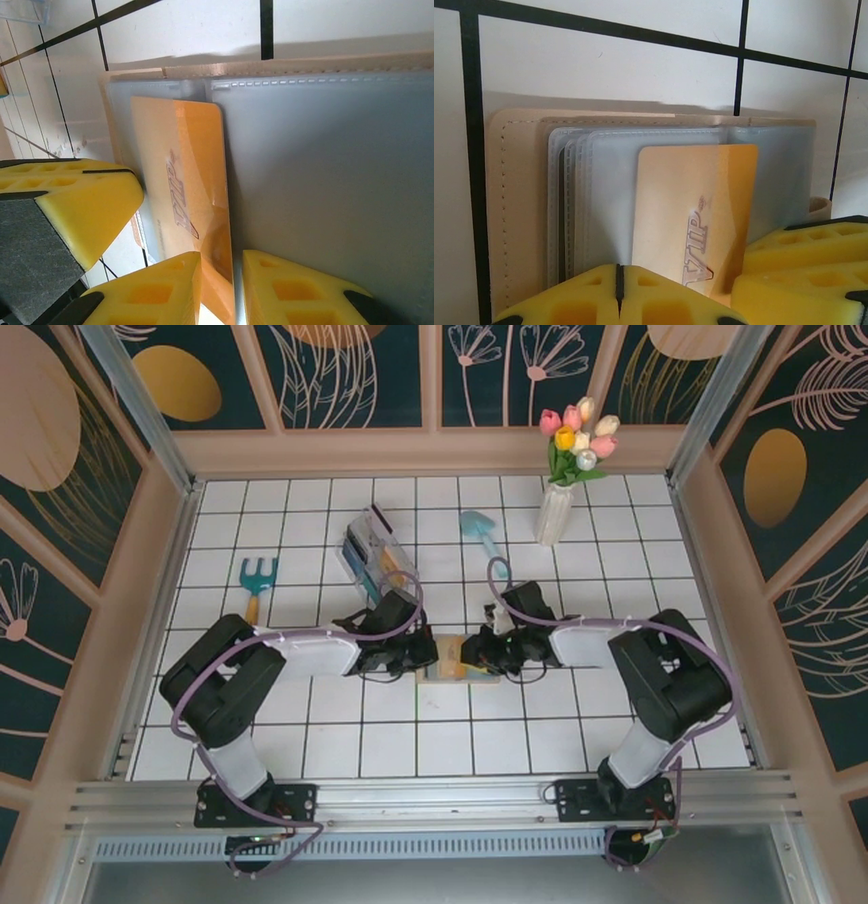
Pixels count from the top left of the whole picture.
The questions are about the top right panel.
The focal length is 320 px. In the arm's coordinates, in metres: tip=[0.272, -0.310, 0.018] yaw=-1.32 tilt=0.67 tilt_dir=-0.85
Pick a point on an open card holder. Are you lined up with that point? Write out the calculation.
Open card holder: at (522, 214)
Going straight down, the gripper lands at: (600, 266)
Gap right in the image ~ -0.025 m
Gap up in the image ~ 0.024 m
Image right, in the arm's axes = (cos(yaw), sin(yaw)) = (cos(-1.32), sin(-1.32)) = (0.248, -0.969)
Image up, in the arm's axes = (-sin(yaw), cos(yaw)) = (0.969, 0.248)
Move = gap right * image right + gap up * image up = -0.025 * (0.248, -0.969) + 0.024 * (0.969, 0.248) = (0.017, 0.030) m
Goal = tip + move = (0.272, -0.310) + (0.017, 0.030) = (0.289, -0.280) m
Length of the move = sqrt(0.017**2 + 0.030**2) = 0.034 m
Lined up (within 0.02 m)? 0.034 >= 0.02, so no
